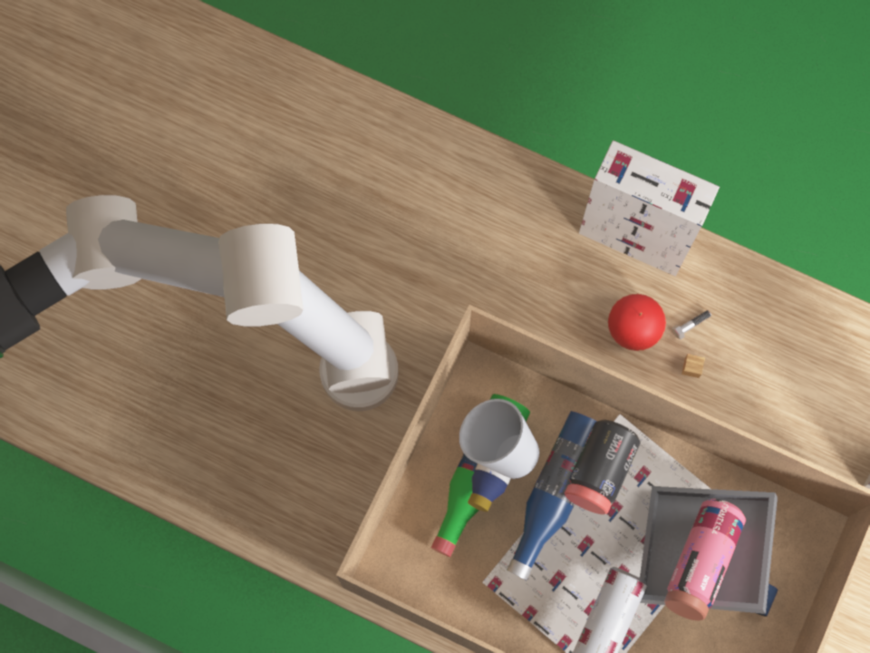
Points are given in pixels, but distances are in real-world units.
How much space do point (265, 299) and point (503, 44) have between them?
183.3 cm

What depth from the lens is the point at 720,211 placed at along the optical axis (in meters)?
3.34

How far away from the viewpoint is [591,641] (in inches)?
81.36

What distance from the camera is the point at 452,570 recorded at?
222.1cm

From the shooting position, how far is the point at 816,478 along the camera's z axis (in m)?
2.13

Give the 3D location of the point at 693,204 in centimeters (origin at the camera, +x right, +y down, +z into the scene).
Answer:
(34.3, -16.1, 211.6)

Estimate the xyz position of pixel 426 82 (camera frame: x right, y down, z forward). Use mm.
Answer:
(-18, -520, 3415)

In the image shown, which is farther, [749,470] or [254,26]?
[254,26]

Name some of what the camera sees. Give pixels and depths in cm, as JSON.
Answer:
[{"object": "cup", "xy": [498, 439], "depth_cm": 214.9}]

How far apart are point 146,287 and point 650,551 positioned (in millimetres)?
816

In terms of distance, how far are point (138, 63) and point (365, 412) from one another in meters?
0.64

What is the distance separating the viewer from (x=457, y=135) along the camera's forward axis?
239.0 cm

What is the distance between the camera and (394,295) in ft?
7.63

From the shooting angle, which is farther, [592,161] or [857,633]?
[592,161]

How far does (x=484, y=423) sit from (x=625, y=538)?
0.26 metres

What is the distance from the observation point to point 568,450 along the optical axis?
214.1 centimetres

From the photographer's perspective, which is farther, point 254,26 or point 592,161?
point 592,161

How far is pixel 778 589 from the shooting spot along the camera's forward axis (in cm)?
221.6
